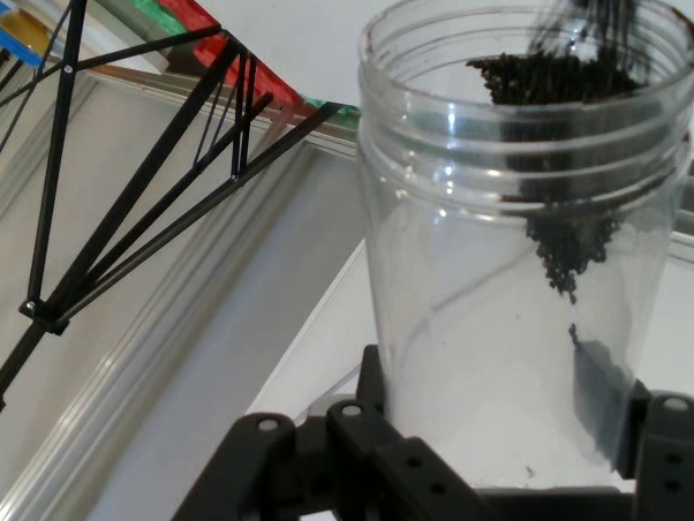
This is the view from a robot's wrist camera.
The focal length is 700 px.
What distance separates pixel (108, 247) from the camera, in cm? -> 139.7 cm
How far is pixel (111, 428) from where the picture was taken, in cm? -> 109.2 cm
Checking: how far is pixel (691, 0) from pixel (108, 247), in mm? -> 1276 mm
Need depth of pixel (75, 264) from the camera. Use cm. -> 87.8 cm
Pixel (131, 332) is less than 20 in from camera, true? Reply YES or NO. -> NO
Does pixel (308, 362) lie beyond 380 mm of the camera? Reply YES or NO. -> YES
